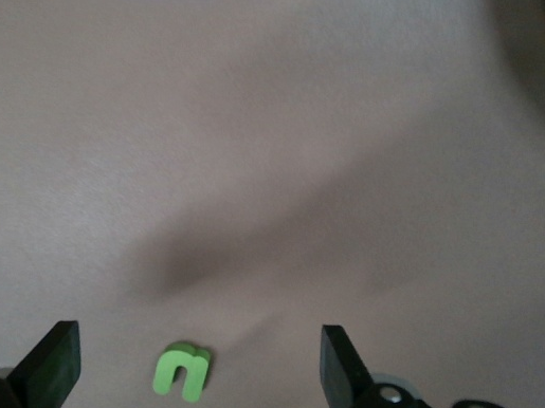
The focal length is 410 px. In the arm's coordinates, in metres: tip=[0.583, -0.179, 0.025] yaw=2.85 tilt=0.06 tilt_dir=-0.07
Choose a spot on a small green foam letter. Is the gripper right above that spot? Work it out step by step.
Small green foam letter: at (192, 358)
Spot straight below the gripper: (209, 312)
Gap right in the picture: about -0.008 m
Gap up in the picture: about -0.019 m
Picture right, in the arm's axes = (cos(yaw), sin(yaw)) = (cos(2.85), sin(2.85)) = (-0.958, 0.287)
Picture up, in the arm's axes = (-sin(yaw), cos(yaw)) = (-0.287, -0.958)
Move = gap right * picture right + gap up * picture up = -0.008 * (-0.958, 0.287) + (-0.019) * (-0.287, -0.958) = (0.013, 0.016) m
Target = tip + move = (0.583, -0.179) + (0.013, 0.016) = (0.596, -0.163) m
Distance to move = sqrt(0.013^2 + 0.016^2) = 0.021 m
Lined up (within 0.02 m)? 0.021 >= 0.02, so no
